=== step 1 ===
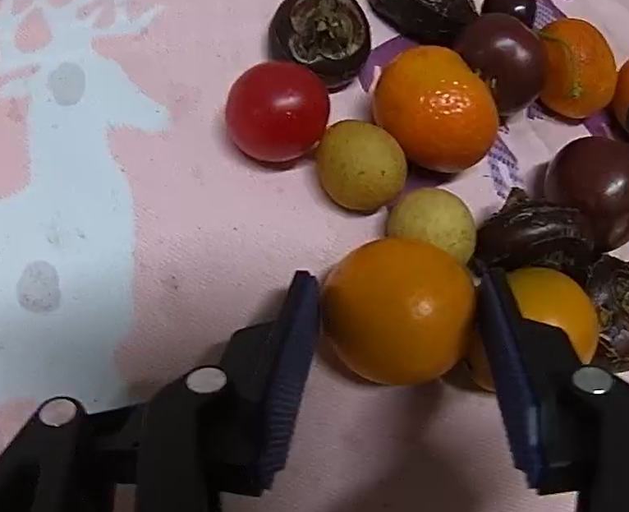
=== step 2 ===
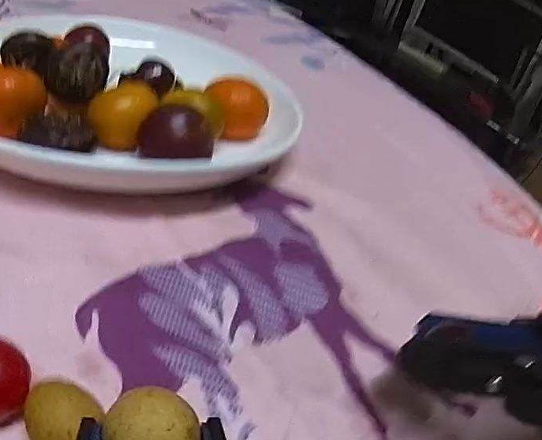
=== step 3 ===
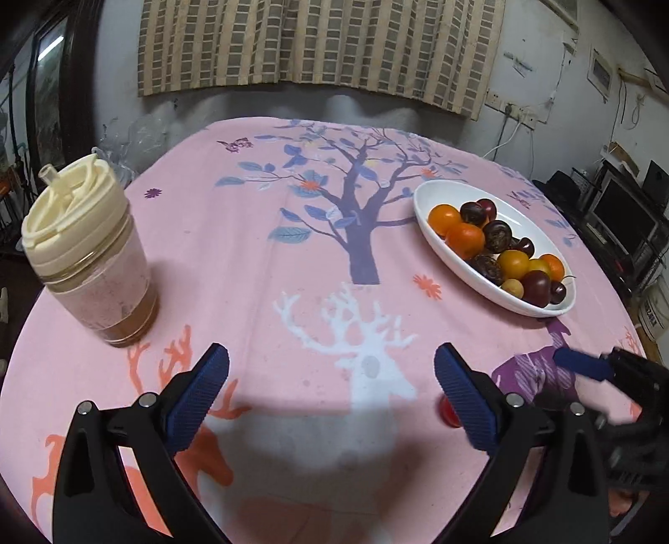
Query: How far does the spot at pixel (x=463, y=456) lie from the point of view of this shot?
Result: 4.9 inches
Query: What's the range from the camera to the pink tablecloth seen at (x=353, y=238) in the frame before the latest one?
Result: 11.3 inches
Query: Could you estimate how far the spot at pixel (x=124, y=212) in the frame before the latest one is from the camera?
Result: 9.3 inches
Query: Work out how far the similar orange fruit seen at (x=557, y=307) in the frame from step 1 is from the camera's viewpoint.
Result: 4.8 inches
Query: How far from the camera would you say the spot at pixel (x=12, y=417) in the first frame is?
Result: 4.2 inches
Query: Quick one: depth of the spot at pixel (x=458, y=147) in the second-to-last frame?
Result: 18.8 inches
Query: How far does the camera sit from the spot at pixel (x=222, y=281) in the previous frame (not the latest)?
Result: 8.7 inches
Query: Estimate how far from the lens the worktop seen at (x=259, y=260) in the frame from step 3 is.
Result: 8.7 inches
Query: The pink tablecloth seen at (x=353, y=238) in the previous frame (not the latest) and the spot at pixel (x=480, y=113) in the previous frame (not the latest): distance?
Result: 35.7 inches
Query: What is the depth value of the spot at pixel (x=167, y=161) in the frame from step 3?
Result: 13.2 inches
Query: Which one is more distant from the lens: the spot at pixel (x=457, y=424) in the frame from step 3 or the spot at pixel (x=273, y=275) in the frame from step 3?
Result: the spot at pixel (x=273, y=275) in the frame from step 3
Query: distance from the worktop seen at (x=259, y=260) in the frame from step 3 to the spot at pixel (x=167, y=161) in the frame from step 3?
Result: 11.7 inches
